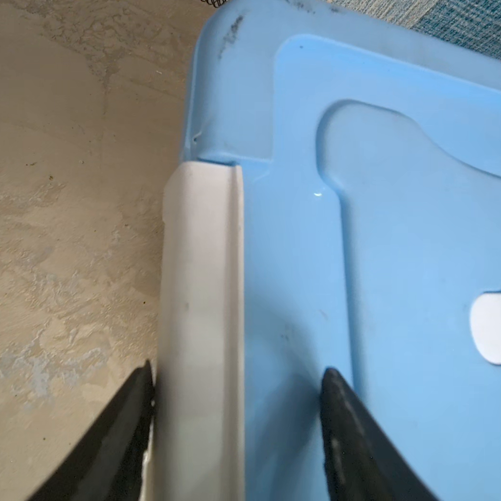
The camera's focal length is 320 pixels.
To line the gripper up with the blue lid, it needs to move 9cm right.
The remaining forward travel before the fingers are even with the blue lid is 6cm.
